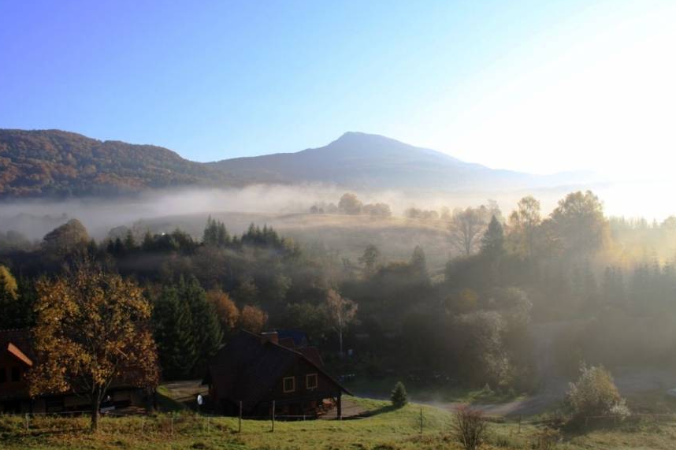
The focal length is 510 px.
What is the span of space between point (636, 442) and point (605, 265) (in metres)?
45.7

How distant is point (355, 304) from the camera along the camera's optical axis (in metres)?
63.1

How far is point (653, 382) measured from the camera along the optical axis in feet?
158

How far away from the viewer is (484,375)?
165 feet

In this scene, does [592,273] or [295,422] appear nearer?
[295,422]

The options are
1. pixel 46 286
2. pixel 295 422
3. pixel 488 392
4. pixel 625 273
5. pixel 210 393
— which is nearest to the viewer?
pixel 46 286

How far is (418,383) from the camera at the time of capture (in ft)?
169

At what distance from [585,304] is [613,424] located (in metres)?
33.9

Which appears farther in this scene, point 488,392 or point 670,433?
point 488,392

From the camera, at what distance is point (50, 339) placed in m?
21.8

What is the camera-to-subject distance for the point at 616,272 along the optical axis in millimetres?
66039

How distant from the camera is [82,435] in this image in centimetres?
2137

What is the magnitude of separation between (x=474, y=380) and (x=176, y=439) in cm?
3531

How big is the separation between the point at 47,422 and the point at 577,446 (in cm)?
2663

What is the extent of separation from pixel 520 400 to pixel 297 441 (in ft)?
89.9

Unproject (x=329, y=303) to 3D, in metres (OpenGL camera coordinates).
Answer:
(-1.01, -9.54, -61.90)

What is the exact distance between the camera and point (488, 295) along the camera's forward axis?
63.9 m

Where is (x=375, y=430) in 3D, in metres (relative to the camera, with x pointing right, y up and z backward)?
(2.15, -11.84, -29.54)

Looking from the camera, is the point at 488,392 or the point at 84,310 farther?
the point at 488,392

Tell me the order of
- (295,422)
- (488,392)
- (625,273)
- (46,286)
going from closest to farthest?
(46,286)
(295,422)
(488,392)
(625,273)

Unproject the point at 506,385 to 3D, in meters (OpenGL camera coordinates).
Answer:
(15.81, -15.13, -48.36)

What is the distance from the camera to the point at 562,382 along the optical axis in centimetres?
4938

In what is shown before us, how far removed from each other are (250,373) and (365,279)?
37.0 metres
